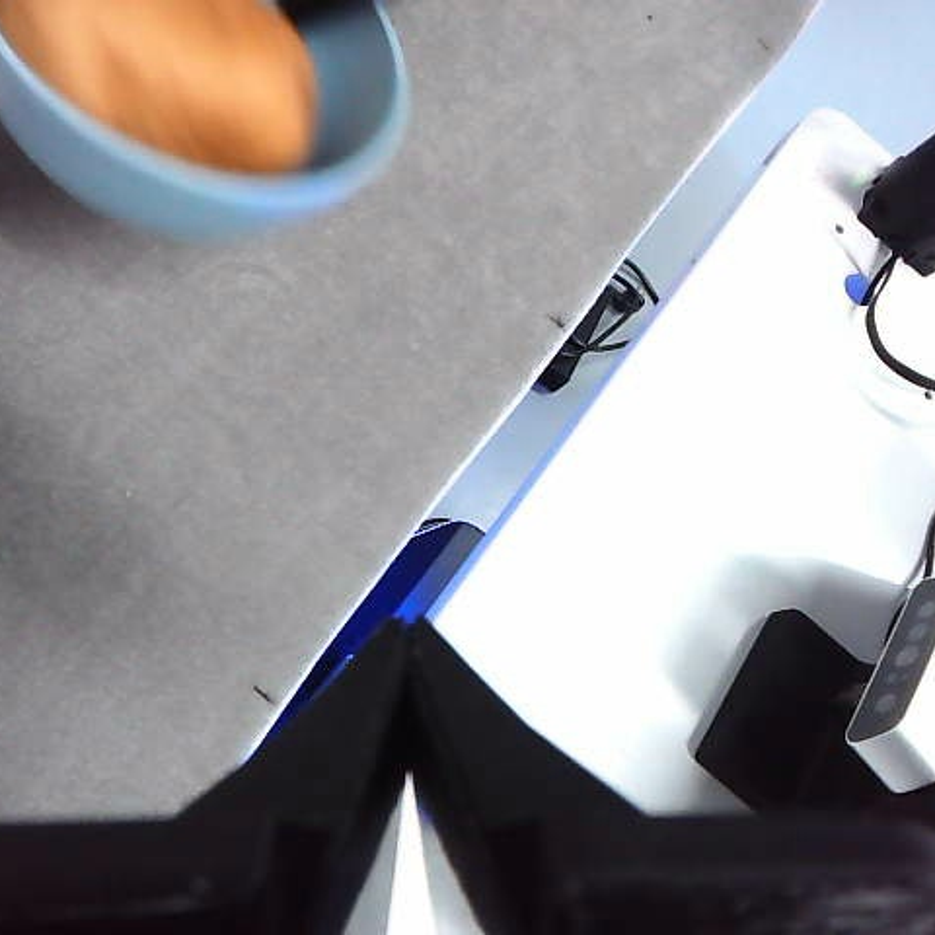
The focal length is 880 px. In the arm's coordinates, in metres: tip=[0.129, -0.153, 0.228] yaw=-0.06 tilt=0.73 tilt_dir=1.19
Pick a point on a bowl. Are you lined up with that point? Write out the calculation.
Bowl: at (197, 184)
Where the gripper would land if lowered vertically: (245, 735)
Error right in the image ≈ -0.035 m
Error up in the image ≈ 0.141 m
Image right, in the arm's axes = (cos(yaw), sin(yaw)) = (cos(-0.06), sin(-0.06)) = (0.998, -0.060)
Image up, in the arm's axes = (-sin(yaw), cos(yaw)) = (0.060, 0.998)
Move = error right · image right + error up · image up = -0.035 · (0.998, -0.060) + 0.141 · (0.060, 0.998) = (-0.026, 0.143) m
Target = tip + move = (0.129, -0.153) + (-0.026, 0.143) = (0.103, -0.010) m
Length of the move = √((-0.026)² + 0.143²) = 0.145 m
Lined up (within 0.02 m)? 0.145 ≥ 0.02, so no
